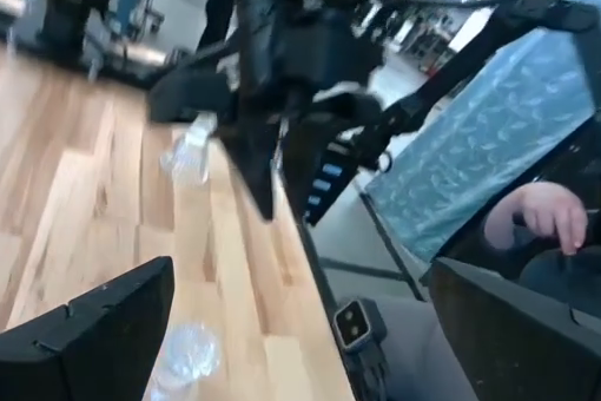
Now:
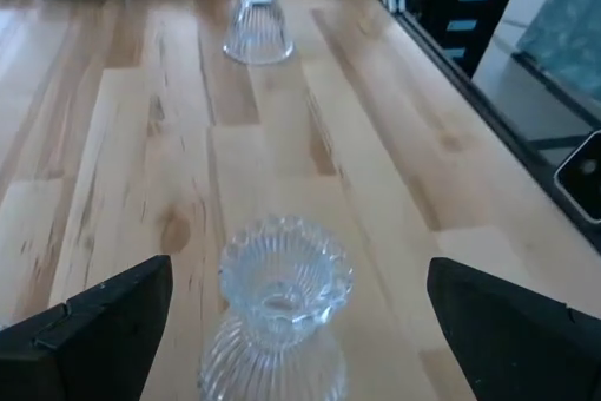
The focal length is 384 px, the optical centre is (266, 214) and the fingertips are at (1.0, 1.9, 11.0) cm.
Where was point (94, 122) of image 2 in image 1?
[52, 194]
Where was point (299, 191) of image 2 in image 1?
[190, 289]
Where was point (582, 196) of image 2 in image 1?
[343, 331]
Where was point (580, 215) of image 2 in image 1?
[340, 341]
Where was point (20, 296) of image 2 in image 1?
out of view
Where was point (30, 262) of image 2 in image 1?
out of view
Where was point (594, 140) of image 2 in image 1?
[353, 305]
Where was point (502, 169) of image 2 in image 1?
[311, 303]
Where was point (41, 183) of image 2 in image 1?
[4, 235]
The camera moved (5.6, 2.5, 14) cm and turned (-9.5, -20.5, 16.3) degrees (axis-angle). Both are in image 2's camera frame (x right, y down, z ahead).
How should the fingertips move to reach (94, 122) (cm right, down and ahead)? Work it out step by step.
Match in image 1: (52, 194)
Lens distortion: small
With the camera's turn undone = (52, 194) rotated by (9.5, 20.5, -16.3) degrees = (199, 172)
Shift in x = 199 - 94 = 105 px
Pixels from centre = 199 - 266 = -67 px
Depth = (focal length × move right - pixels from centre × move ahead) / shift = (384 × 5.6 - (-67) × 14) / 105 = (2150.4 - (-938)) / 105 = 3088.4 / 105 = 29.4 cm
Right of the camera = (x - centre x) × depth / focal length = (94 - 266) × 29.4 / 384 = -13.2 cm
Down from the camera = (y - centre y) × depth / focal length = (122 - 214) × 29.4 / 384 = -7.0 cm
Offset = (right, down, depth) - fingertips = (-13.2, -7.0, 29.4) - (1.0, 1.9, 11.0) = (-14.2, -8.9, 18.4) cm
If I closed now, would that point be between the fingertips? no
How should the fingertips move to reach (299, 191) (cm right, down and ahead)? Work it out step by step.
Match in image 1: (190, 289)
Lens distortion: small
With the camera's turn undone = (190, 289) rotated by (9.5, 20.5, -16.3) degrees = (342, 223)
Shift in x = 342 - 299 = 43 px
Pixels from centre = 342 - 266 = 76 px
Depth = (focal length × move right - pixels from centre × move ahead) / shift = (384 × 5.6 - 76 × 14) / 43 = (2150.4 - 1064) / 43 = 1086.4 / 43 = 25.3 cm
Right of the camera = (x - centre x) × depth / focal length = (299 - 266) × 25.3 / 384 = 2.2 cm
Down from the camera = (y - centre y) × depth / focal length = (191 - 214) × 25.3 / 384 = -1.5 cm
Offset = (right, down, depth) - fingertips = (2.2, -1.5, 25.3) - (1.0, 1.9, 11.0) = (1.2, -3.4, 14.3) cm
If I closed now, would that point be between the fingertips? no
